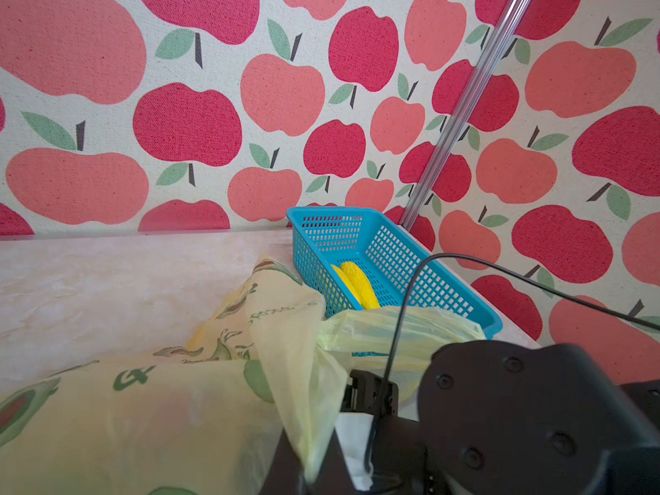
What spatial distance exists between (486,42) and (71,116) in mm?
916

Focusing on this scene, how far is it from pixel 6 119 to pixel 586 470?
624 millimetres

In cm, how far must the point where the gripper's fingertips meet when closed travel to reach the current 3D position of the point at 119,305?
40.0

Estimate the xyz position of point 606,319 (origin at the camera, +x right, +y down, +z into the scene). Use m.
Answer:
(0.563, 0.138, 0.617)

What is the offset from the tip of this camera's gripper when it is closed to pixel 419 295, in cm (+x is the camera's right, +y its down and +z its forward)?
(18.4, 4.1, 47.9)

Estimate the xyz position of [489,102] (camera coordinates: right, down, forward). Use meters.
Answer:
(0.420, -0.361, 0.766)

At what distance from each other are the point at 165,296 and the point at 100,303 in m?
0.080

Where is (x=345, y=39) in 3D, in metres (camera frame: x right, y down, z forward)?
(0.029, -0.391, 0.553)

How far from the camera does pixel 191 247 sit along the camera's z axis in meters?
0.510

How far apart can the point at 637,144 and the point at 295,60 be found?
2.169ft

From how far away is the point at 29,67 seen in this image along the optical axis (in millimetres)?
334

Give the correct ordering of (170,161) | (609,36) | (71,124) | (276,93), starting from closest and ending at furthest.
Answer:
(71,124)
(170,161)
(276,93)
(609,36)

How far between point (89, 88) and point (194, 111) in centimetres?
14.7

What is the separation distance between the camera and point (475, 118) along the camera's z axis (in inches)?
31.38

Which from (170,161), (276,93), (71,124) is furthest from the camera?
(276,93)

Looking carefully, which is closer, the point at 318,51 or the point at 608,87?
the point at 318,51

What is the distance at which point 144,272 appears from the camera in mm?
428

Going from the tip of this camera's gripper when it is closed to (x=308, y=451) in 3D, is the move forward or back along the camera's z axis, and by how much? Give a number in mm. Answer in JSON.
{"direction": "back", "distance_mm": 29}

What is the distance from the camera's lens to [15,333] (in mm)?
297

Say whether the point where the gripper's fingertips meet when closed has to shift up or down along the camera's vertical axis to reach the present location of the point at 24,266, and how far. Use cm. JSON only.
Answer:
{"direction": "up", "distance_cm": 2.3}

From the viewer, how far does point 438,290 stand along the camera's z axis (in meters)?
0.548

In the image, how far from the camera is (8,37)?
12.26 inches

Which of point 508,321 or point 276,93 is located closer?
point 276,93

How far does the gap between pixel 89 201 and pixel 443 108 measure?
85.9 centimetres

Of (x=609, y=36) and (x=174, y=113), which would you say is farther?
(x=609, y=36)

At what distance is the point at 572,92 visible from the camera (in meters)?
0.634

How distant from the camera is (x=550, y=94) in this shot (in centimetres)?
66.3
